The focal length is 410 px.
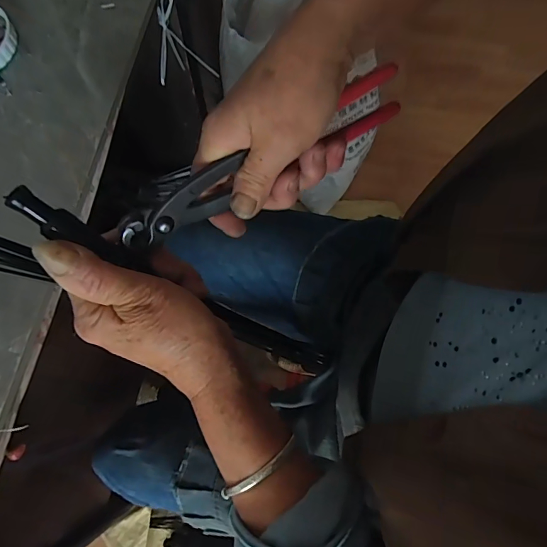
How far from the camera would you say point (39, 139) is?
36.8 centimetres

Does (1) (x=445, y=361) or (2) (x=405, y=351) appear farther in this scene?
(2) (x=405, y=351)

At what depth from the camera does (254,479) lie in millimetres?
233

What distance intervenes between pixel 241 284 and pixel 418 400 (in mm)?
320

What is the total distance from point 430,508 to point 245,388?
0.11 m

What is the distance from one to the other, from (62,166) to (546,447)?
1.290ft

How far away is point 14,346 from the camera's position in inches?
12.28

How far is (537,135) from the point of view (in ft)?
0.61

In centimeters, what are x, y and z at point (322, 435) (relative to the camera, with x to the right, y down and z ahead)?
(5.2, 17.2, 43.9)

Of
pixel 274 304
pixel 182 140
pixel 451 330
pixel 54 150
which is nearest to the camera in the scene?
pixel 451 330

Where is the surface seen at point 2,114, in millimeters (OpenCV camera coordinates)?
(-252, -148, 375)

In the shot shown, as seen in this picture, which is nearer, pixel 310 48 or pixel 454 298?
pixel 310 48

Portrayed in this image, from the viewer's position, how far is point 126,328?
229 millimetres

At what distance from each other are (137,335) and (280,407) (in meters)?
0.28

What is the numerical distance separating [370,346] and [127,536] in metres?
0.87

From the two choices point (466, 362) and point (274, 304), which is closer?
point (466, 362)

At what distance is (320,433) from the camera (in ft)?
1.45

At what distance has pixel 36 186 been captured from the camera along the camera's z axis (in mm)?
354

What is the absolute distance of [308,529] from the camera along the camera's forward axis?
220 mm

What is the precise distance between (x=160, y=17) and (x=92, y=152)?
443 mm

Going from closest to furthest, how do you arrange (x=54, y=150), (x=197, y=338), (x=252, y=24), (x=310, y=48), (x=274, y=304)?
1. (x=310, y=48)
2. (x=197, y=338)
3. (x=54, y=150)
4. (x=274, y=304)
5. (x=252, y=24)

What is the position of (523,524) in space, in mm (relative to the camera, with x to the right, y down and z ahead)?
(93, 93, 155)

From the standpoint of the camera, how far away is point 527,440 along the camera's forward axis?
6.97 inches
